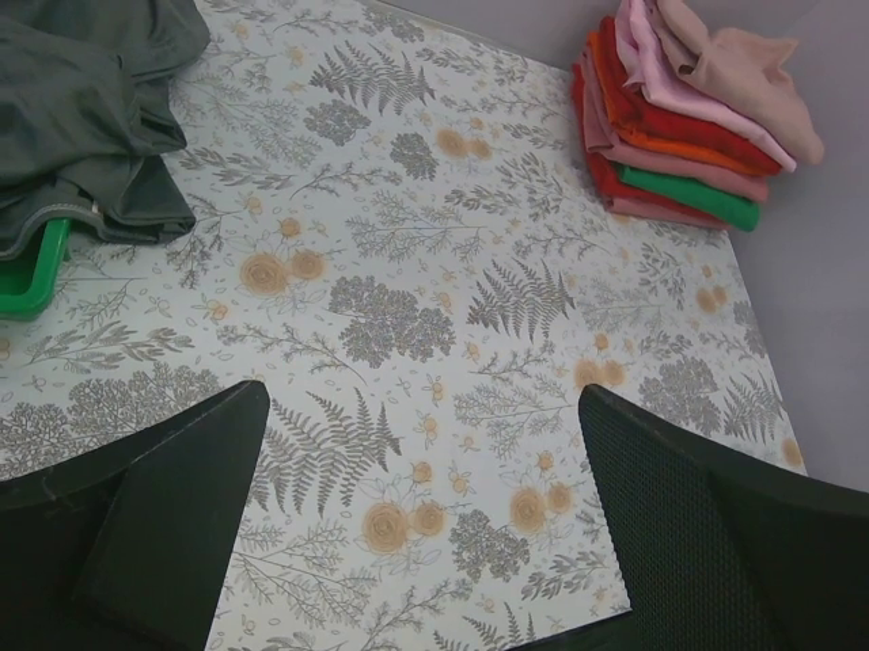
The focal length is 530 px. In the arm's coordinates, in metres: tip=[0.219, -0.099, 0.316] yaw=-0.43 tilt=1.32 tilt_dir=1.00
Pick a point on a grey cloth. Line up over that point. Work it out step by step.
Grey cloth: pixel (88, 125)
Where the gripper would land: (230, 494)
Gap right in the image: about -0.138 m
Gap up in the image: about 0.223 m
Image right, in the arm's axes = (cos(yaw), sin(yaw)) = (cos(-0.43), sin(-0.43)) = (0.909, -0.417)
Image up, in the arm's axes = (-sin(yaw), cos(yaw)) = (0.417, 0.909)
Move = gap right * image right + gap up * image up = -0.138 * (0.909, -0.417) + 0.223 * (0.417, 0.909) = (-0.032, 0.260) m
Goal = tip + move = (0.219, -0.099) + (-0.032, 0.260) = (0.187, 0.161) m
Length of the move = sqrt((-0.032)^2 + 0.260^2) = 0.262 m
Lined up before moving (within 0.02 m)? 0.262 >= 0.02, so no
